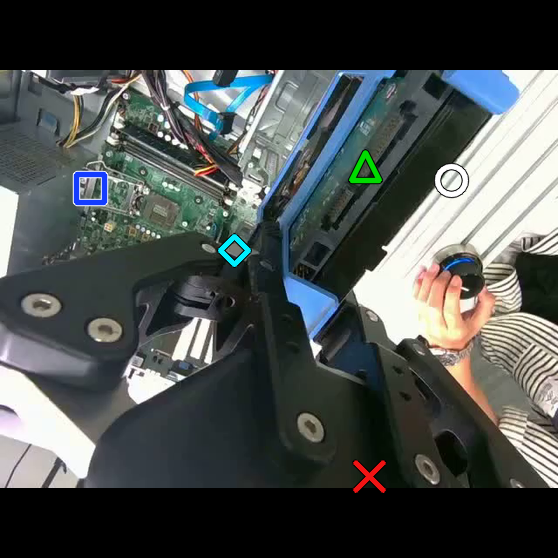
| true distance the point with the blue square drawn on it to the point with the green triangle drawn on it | 411mm |
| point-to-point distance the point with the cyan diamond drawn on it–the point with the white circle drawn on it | 418mm |
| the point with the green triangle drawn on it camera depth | 106mm |
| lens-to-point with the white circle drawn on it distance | 445mm |
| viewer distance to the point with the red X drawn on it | 64mm |
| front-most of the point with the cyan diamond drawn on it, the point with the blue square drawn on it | the point with the cyan diamond drawn on it |
